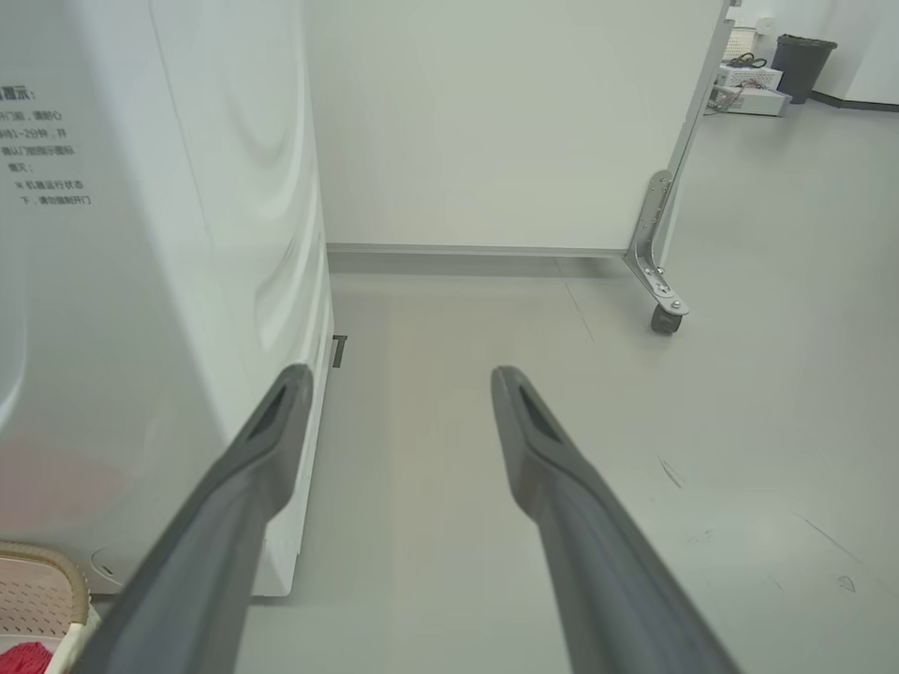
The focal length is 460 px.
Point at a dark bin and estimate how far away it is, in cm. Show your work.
Location: (802, 54)
Edges: (775, 52), (818, 75)
Apparent span = sqrt((818 - 775)^2 + (75 - 52)^2) = 49 px
Real span ≈ 22.7 cm
Distance from the camera = focal length * real span / apparent span = 460 * 22.7 / 49 = 213.1 cm
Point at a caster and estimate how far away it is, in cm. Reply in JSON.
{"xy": [665, 321], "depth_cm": 74.2}
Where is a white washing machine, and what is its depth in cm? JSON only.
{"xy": [57, 146], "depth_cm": 16.1}
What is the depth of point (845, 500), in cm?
50.9
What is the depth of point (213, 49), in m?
0.23
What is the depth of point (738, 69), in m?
2.06
